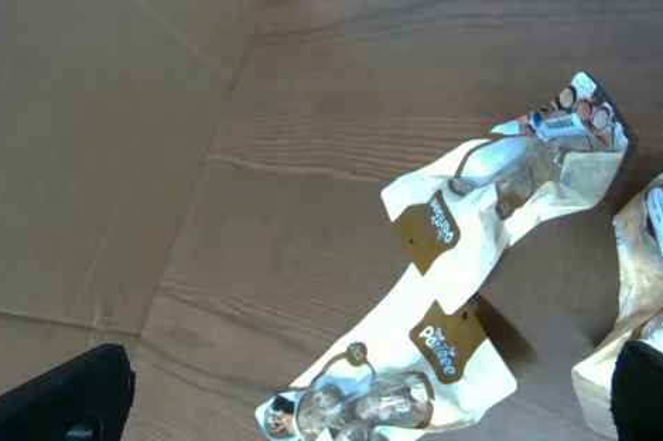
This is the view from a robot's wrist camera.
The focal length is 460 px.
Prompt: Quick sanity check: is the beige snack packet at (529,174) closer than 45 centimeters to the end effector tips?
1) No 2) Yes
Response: 2

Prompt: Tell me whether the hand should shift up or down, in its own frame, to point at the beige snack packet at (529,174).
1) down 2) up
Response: 1

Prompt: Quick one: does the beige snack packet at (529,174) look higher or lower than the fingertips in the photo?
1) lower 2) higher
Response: 2

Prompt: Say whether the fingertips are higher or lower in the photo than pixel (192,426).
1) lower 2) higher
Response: 2

